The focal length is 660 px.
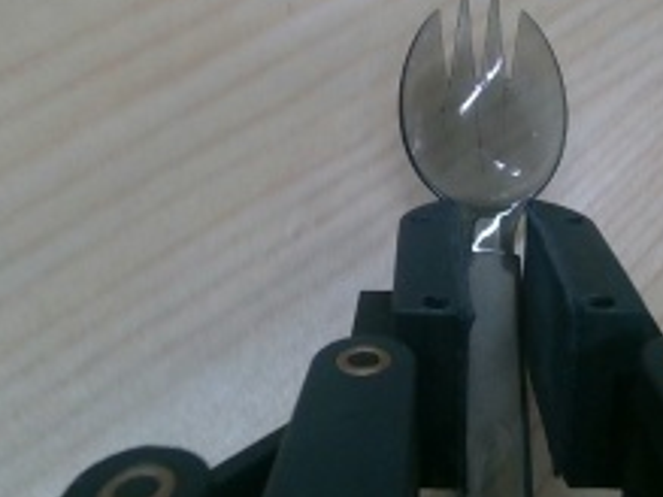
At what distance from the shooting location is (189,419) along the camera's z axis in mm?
117

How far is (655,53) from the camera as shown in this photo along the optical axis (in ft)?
0.45

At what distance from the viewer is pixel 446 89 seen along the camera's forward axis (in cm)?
10.9

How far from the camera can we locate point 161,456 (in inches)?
2.55

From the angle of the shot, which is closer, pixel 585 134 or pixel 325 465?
pixel 325 465

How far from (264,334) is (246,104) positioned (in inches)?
1.95

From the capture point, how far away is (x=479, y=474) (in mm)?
84

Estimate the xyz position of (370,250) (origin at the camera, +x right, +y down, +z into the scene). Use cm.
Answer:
(0.8, 0.0, 12.6)

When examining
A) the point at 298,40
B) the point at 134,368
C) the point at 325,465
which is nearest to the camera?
the point at 325,465

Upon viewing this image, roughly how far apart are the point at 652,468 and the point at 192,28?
0.417ft

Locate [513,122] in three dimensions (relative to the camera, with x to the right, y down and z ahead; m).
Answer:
(0.030, -0.021, 0.105)

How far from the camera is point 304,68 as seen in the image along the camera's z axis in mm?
143

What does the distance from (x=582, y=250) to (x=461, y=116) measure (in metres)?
0.03

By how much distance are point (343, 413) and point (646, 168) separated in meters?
0.10

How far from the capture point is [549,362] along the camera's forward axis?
0.08m

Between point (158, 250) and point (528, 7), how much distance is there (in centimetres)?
9.6

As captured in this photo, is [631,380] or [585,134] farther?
[585,134]

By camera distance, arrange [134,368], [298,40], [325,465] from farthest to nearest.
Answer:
[298,40] > [134,368] > [325,465]

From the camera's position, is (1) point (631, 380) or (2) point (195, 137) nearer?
(1) point (631, 380)

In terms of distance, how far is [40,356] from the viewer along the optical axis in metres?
0.12

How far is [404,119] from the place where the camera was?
110mm

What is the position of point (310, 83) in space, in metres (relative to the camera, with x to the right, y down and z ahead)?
(-0.004, -0.035, 0.141)
